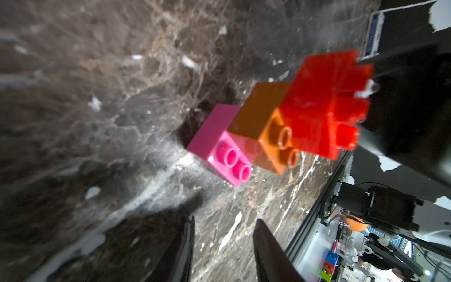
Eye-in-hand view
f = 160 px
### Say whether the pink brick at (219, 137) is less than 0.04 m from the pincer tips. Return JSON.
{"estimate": false}

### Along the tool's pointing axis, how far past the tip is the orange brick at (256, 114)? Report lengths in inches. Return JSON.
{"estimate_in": 0.3}

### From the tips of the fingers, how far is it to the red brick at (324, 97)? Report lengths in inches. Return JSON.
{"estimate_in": 3.3}

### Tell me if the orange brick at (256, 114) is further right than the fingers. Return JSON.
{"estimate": true}

